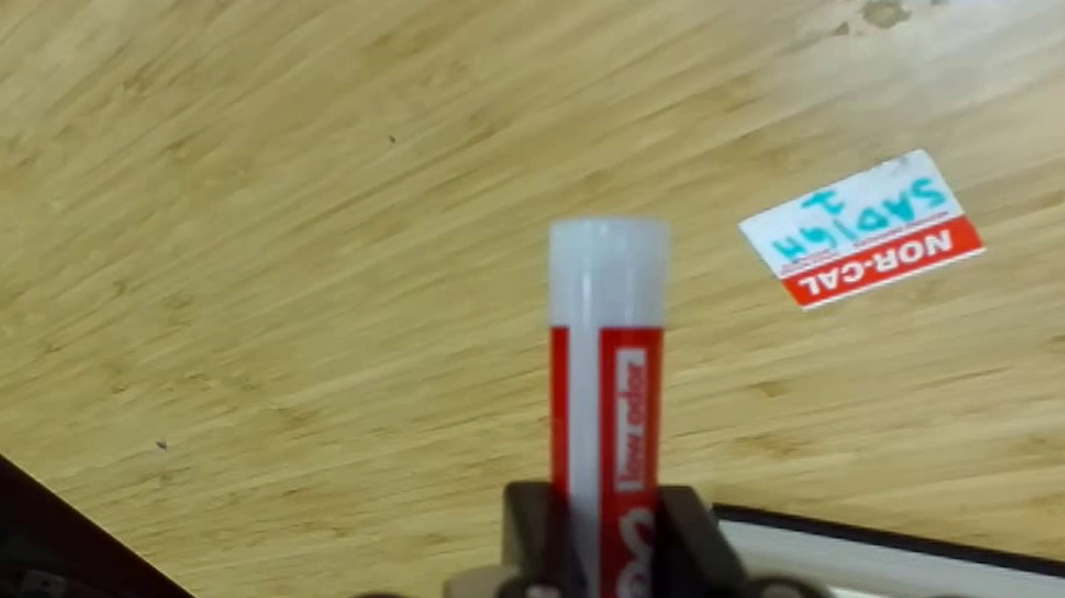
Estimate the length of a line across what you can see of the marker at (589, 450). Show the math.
Actual size ≈ 1.6 cm
Edge pixels: (551, 450), (656, 450)
Apparent size = 656 − 551 = 105 px
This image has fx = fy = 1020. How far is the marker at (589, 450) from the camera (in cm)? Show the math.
Depth = focal length × actual size ÷ apparent size = 1020 × 1.6 ÷ 105 = 15.5 cm
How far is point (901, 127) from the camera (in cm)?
24.9
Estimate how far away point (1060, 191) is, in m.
0.250
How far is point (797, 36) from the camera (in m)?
0.239
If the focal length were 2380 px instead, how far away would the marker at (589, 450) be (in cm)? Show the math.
Depth = focal length × actual size ÷ apparent size = 2380 × 1.6 ÷ 105 = 36.3 cm
